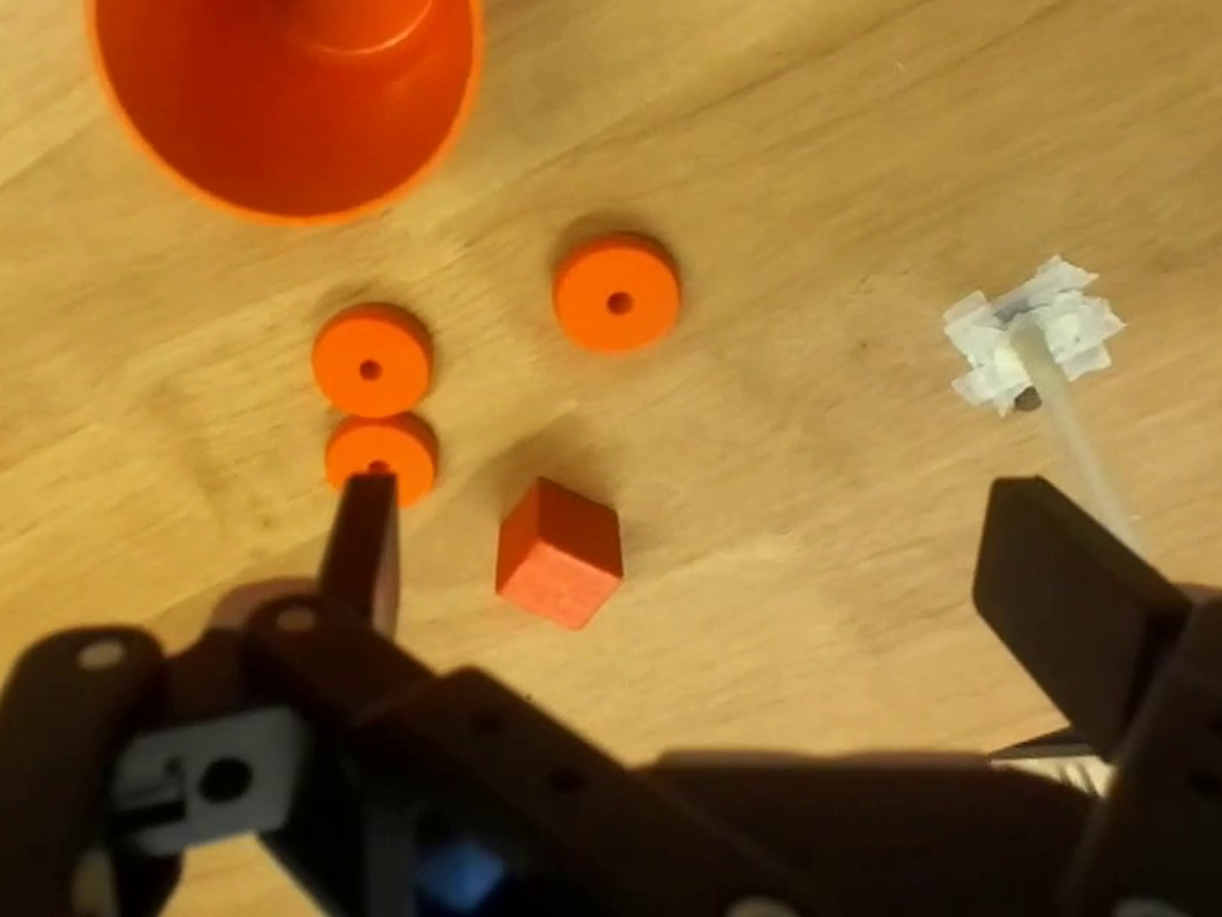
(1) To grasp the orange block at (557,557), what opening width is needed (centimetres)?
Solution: 4.3 cm
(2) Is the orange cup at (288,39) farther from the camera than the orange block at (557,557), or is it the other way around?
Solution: the orange block
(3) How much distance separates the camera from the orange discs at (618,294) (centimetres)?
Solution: 32.3 cm
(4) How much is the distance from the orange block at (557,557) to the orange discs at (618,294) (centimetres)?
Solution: 8.3 cm
